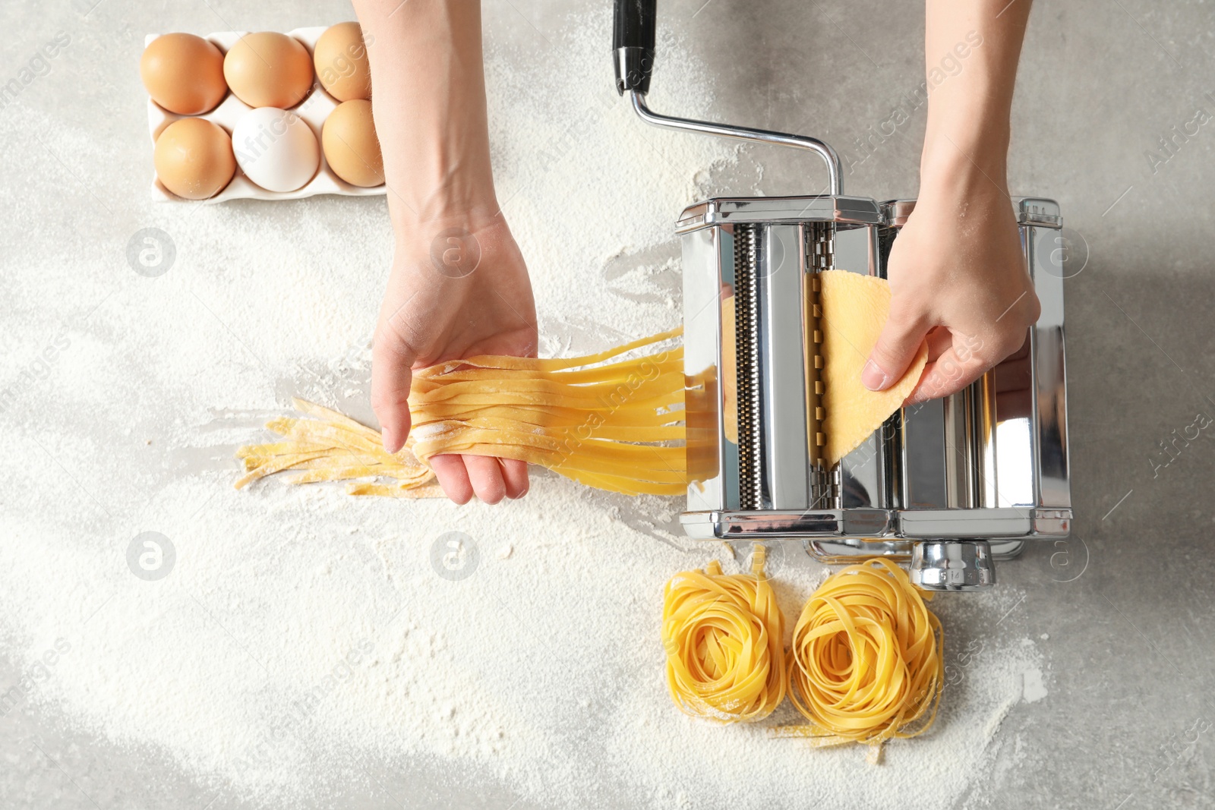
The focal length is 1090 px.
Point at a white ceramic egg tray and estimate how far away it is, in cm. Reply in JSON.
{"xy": [238, 108], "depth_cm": 66.8}
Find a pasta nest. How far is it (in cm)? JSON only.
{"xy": [866, 658], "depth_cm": 60.7}
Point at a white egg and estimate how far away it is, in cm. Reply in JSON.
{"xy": [276, 148], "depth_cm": 64.7}
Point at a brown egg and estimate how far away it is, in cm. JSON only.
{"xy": [269, 70], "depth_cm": 65.2}
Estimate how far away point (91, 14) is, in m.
0.704
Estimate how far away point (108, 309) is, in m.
0.683
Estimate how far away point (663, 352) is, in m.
0.640
